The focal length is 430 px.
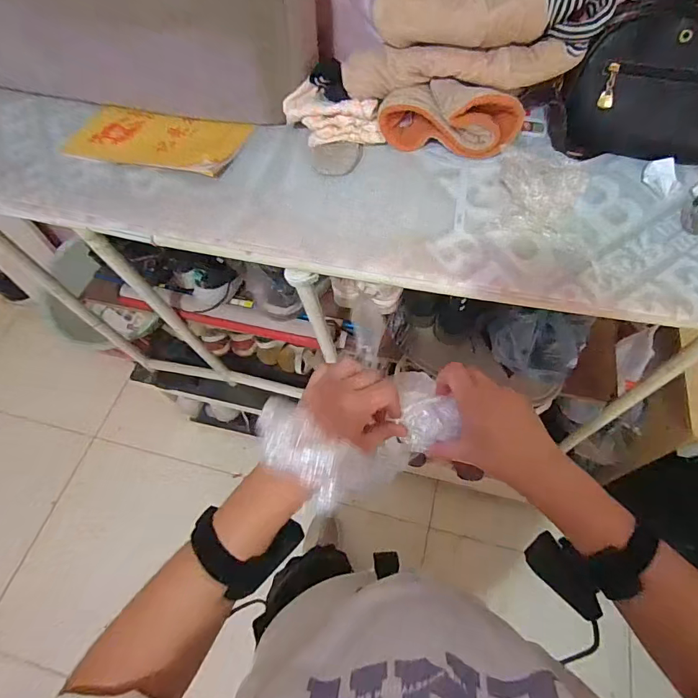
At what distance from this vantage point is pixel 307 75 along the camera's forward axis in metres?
0.590

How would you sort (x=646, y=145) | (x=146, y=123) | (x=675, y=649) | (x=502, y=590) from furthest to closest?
1. (x=502, y=590)
2. (x=146, y=123)
3. (x=646, y=145)
4. (x=675, y=649)

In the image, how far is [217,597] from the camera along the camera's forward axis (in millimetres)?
370

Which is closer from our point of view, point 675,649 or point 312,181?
point 675,649

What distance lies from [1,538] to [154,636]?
164.8 centimetres

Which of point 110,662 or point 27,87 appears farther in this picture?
point 27,87

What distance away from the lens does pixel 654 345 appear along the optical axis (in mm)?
831

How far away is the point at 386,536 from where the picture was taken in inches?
56.37

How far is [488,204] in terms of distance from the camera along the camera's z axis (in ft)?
1.784

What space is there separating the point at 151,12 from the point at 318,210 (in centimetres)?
33.4

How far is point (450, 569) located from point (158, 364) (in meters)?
1.050

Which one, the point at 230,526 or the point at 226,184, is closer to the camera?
the point at 230,526

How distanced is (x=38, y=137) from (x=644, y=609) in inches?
37.82

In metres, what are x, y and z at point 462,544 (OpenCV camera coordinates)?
(0.355, 0.589, 1.352)

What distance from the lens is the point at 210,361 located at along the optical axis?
3.515ft

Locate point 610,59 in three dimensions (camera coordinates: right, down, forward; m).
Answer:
(0.338, -0.373, 0.496)

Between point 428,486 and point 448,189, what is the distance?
43.09 inches

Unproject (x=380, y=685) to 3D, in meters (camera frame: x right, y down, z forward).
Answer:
(0.024, 0.228, 0.317)

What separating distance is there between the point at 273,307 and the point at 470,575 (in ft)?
3.323

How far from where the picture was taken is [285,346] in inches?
48.30

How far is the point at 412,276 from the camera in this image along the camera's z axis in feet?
1.694

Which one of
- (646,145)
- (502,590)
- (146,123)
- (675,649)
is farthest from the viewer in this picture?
(502,590)

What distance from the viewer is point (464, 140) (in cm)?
57.1
